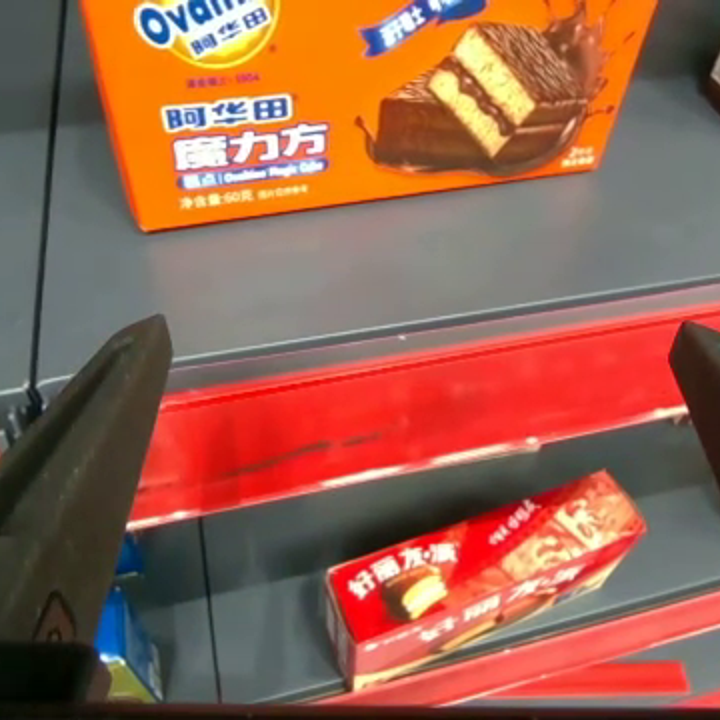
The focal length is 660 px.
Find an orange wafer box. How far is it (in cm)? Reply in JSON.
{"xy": [365, 101], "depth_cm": 21.4}
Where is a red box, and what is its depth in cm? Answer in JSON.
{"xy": [493, 571], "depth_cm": 47.1}
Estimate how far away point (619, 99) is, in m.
0.24
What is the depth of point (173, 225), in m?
0.23
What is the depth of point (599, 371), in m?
0.23
